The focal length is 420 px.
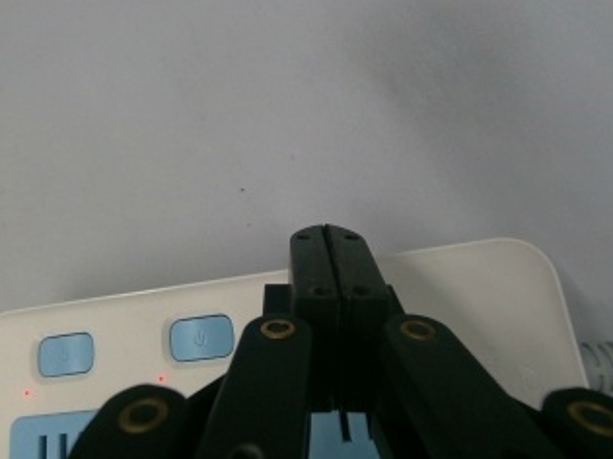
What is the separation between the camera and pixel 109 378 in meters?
0.114

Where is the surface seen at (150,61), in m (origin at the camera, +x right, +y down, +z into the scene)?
(-0.064, -0.070, 0.170)

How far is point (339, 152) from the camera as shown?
14.9 cm

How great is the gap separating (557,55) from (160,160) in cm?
14.4

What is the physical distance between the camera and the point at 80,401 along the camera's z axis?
0.114 m

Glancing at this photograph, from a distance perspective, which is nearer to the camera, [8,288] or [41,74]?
[8,288]

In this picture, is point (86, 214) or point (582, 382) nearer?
point (582, 382)

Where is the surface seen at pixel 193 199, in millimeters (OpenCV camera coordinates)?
(-42, -11, 154)

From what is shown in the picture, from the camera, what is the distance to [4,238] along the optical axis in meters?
0.163

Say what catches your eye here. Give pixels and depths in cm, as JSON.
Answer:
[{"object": "strip", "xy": [469, 296], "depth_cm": 10.7}, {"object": "blue switch button", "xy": [199, 339], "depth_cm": 11.3}]

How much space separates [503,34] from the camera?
0.150m

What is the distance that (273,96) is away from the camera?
158 millimetres

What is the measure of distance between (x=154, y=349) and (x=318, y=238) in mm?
57

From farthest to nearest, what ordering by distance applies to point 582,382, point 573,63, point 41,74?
point 41,74
point 573,63
point 582,382

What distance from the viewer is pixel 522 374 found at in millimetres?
102

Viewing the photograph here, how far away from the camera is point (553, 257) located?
0.132 metres

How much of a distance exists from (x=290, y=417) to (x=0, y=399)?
11.3 cm

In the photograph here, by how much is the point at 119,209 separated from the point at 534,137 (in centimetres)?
14.8
